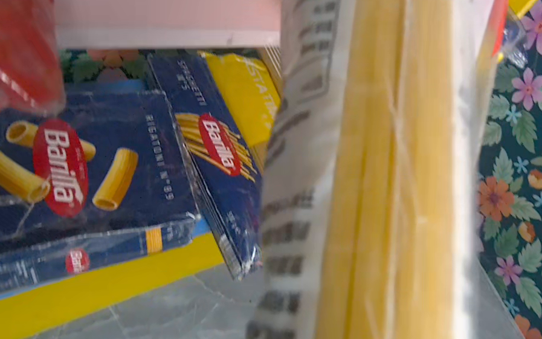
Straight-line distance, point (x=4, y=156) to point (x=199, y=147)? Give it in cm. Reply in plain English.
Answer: Going straight from point (x=4, y=156) to point (x=199, y=147) covers 16.1 cm.
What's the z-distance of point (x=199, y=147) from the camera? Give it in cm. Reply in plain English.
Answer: Seen from the camera, point (x=199, y=147) lies at a depth of 46.5 cm.
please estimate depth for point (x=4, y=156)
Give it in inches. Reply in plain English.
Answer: In this image, the depth of point (x=4, y=156) is roughly 14.8 in.
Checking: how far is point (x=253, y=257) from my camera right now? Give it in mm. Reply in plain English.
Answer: The distance from the camera to point (x=253, y=257) is 421 mm.
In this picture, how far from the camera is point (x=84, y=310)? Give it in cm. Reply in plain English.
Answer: Point (x=84, y=310) is at a depth of 51.8 cm.
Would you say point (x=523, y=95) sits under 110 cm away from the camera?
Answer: Yep.
